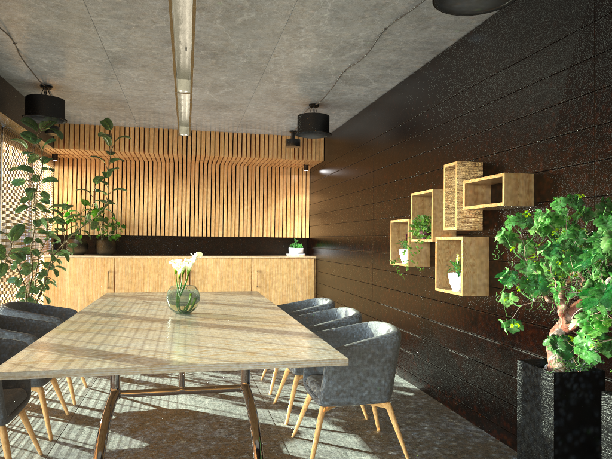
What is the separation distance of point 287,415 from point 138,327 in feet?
5.03

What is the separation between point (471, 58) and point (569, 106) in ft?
4.75

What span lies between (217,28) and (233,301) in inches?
107

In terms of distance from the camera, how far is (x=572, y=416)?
2881 mm

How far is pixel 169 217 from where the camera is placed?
10483 millimetres

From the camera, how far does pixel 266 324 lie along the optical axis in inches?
163

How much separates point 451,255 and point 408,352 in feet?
5.32

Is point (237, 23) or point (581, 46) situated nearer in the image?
point (581, 46)

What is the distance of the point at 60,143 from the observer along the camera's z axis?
28.9ft

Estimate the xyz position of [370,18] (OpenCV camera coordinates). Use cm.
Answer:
(56, -181, 455)

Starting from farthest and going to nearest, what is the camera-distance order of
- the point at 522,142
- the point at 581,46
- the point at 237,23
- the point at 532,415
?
the point at 237,23
the point at 522,142
the point at 581,46
the point at 532,415

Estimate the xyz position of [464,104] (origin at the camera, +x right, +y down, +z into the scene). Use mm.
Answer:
(1452, -1144, 4868)

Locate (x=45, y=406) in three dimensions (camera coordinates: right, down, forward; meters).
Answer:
(-2.06, 1.40, 4.20)

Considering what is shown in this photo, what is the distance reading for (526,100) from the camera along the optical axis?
13.0ft

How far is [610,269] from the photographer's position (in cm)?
301

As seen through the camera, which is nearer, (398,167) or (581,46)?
(581,46)

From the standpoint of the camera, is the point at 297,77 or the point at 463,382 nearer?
the point at 463,382

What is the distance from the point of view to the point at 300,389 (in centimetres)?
564

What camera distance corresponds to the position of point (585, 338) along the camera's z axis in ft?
7.27

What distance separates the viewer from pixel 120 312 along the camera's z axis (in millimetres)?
4672

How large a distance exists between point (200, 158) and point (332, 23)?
581 cm

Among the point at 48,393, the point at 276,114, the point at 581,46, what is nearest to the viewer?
the point at 581,46

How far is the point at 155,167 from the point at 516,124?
7653 mm
